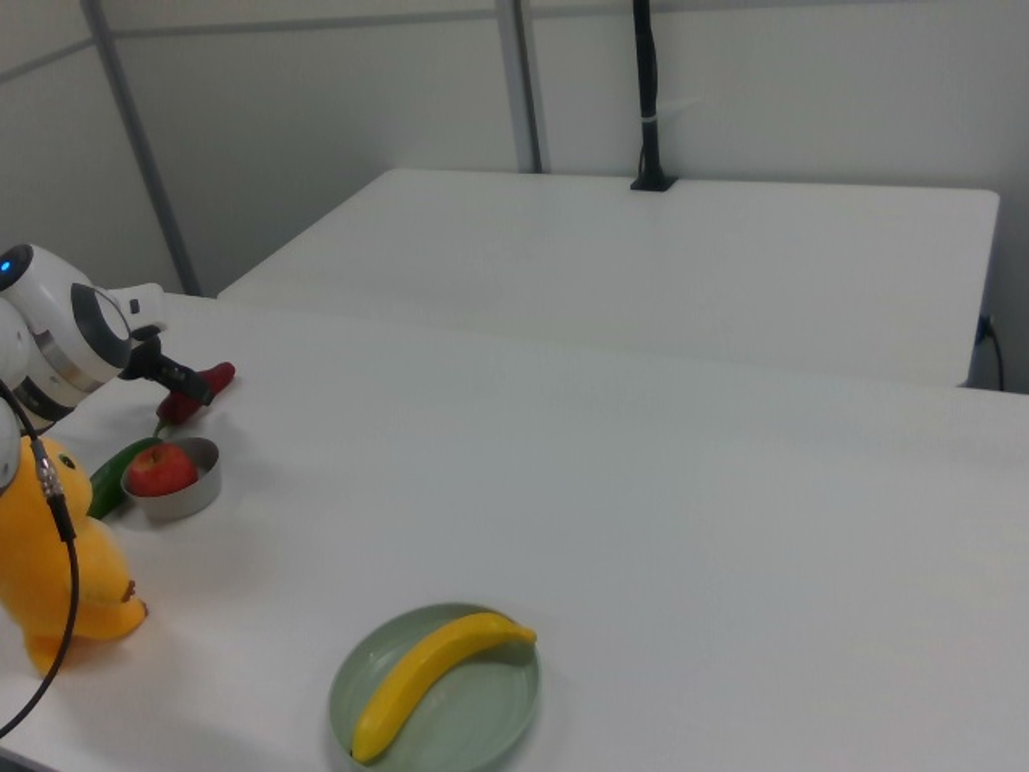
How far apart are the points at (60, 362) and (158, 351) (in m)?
0.209
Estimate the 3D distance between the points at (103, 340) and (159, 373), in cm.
21.0
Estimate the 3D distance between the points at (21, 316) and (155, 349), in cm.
38.3
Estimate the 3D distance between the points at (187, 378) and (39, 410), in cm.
22.9
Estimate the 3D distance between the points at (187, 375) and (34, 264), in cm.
25.9
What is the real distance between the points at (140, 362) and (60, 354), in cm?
18.7
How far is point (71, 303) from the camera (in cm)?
108.1
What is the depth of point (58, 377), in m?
1.065
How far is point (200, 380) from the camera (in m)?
1.306
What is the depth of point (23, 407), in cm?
106.5
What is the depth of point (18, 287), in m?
1.065
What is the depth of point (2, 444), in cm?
71.5
